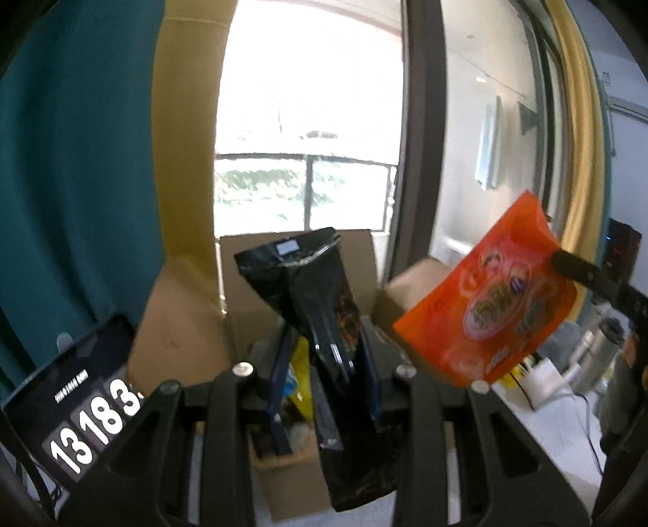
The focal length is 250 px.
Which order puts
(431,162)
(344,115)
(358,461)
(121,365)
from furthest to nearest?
(344,115) → (431,162) → (121,365) → (358,461)

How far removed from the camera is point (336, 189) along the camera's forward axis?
1991 millimetres

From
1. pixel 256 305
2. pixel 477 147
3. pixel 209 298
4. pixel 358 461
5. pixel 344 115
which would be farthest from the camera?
pixel 344 115

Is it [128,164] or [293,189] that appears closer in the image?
[128,164]

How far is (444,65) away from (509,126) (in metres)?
1.425

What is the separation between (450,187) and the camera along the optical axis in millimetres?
2006

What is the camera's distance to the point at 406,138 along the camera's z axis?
16.24 inches

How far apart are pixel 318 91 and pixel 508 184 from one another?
1.600m

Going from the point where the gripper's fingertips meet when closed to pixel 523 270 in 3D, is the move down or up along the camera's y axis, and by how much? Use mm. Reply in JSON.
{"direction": "up", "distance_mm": 29}

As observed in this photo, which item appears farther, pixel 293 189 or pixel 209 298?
pixel 293 189

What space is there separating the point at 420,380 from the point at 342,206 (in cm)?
208.0

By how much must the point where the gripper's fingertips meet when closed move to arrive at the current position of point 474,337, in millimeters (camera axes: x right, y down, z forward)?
(113, 21, 23)

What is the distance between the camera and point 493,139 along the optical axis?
1.207m

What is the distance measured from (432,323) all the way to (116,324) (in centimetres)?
34.2

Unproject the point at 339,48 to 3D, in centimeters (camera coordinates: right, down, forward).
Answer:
(14.9, -177.4, 148.9)

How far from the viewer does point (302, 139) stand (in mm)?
1743

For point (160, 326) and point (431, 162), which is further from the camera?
point (431, 162)

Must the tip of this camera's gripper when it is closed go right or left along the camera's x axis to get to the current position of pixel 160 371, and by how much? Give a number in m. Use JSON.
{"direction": "left", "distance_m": 0.111}

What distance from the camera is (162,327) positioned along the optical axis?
0.558 ft

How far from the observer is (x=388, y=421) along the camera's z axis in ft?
0.224

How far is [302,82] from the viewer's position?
156.0cm

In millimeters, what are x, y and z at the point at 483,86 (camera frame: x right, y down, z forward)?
(1210, -1314, 1207)

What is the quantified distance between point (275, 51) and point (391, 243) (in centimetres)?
179.5

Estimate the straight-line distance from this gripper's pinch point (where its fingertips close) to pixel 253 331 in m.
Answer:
0.268

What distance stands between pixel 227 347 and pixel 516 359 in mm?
315

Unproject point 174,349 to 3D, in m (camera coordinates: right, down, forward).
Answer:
(-0.120, 0.071, 0.168)

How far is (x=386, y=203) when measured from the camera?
7.159 ft
